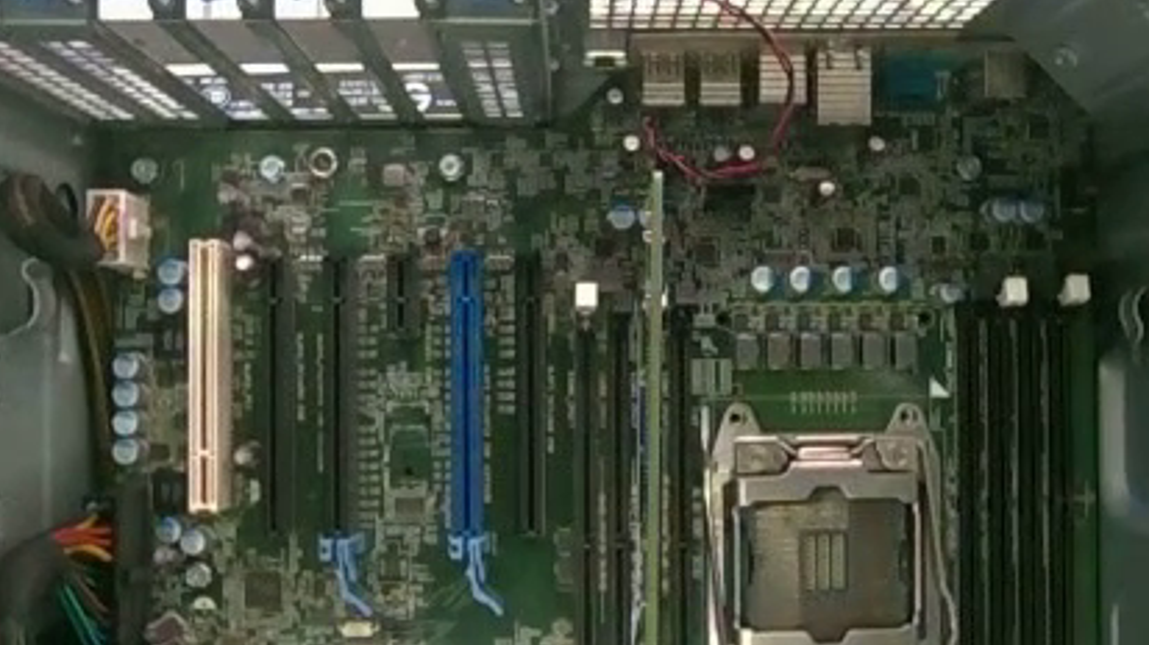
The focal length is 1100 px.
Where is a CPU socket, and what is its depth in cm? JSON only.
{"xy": [827, 562], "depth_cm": 35.7}
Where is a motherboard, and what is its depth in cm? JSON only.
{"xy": [535, 435], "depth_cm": 35.5}
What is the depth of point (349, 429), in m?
0.353
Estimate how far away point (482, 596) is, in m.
0.342
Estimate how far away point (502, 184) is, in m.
0.362
